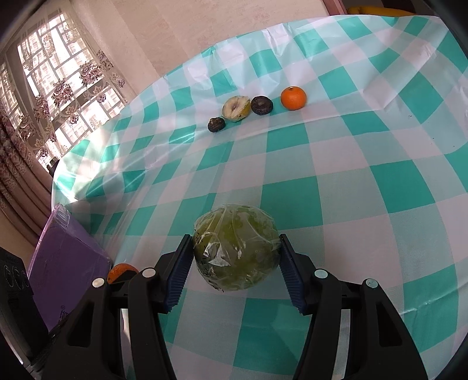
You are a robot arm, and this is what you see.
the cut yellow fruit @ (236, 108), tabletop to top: 0.037 meters
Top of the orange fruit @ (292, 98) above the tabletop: 0.036 meters
